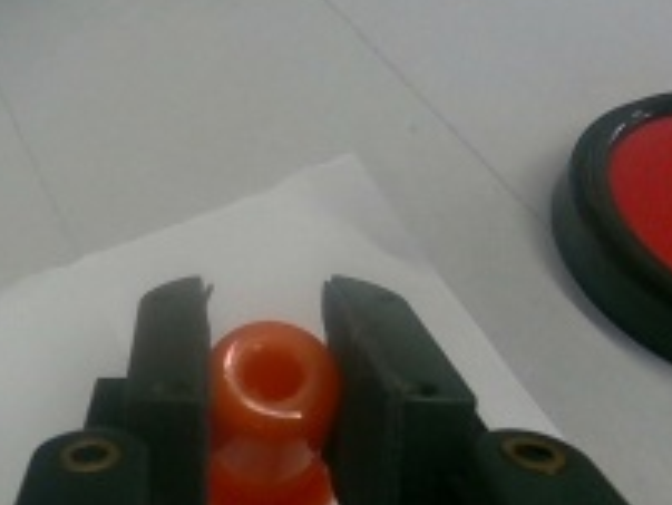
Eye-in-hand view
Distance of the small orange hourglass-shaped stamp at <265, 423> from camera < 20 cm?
Yep
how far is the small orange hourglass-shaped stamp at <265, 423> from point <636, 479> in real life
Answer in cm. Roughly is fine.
About 8 cm, straight-line.
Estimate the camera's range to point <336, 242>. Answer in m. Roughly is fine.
About 0.15 m.
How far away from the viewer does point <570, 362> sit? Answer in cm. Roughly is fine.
Maybe 14 cm.
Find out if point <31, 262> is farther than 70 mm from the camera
Yep
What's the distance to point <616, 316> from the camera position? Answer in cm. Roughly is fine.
Roughly 15 cm.
